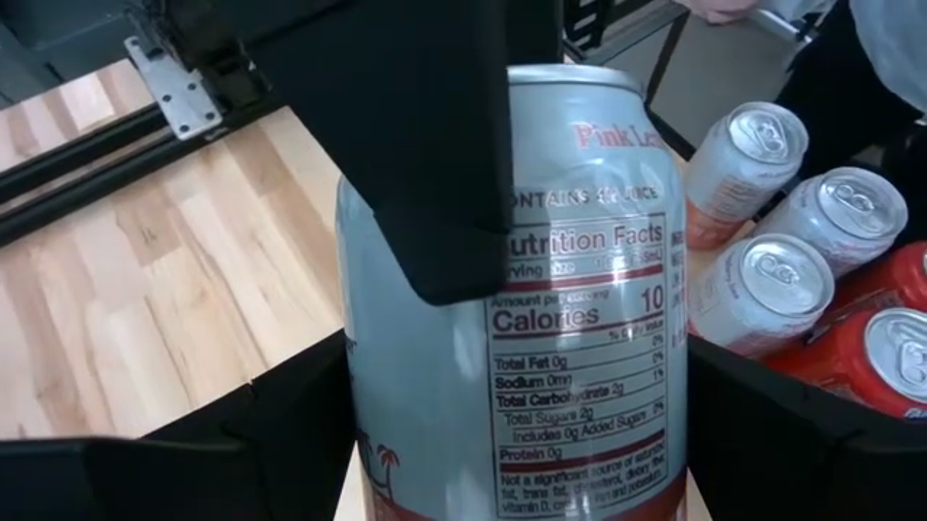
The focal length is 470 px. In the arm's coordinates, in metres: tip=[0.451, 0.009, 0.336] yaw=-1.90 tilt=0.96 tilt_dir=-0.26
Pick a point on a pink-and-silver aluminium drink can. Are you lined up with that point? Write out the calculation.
Pink-and-silver aluminium drink can: at (761, 295)
Going straight down, the gripper lands at: (511, 347)
Offset right in the image ≈ 0.154 m
Offset up in the image ≈ 0.100 m
Image right, in the arm's axes = (cos(yaw), sin(yaw)) = (cos(-1.90), sin(-1.90)) = (-0.323, -0.946)
Image up, in the arm's axes = (-sin(yaw), cos(yaw)) = (0.946, -0.323)
Move = offset right * image right + offset up * image up = 0.154 * (-0.323, -0.946) + 0.100 * (0.946, -0.323) = (0.045, -0.178) m
Goal = tip + move = (0.451, 0.009) + (0.045, -0.178) = (0.496, -0.169) m
Length of the move = sqrt(0.045^2 + (-0.178)^2) = 0.184 m
Lined up (within 0.02 m)? 0.184 >= 0.02, so no
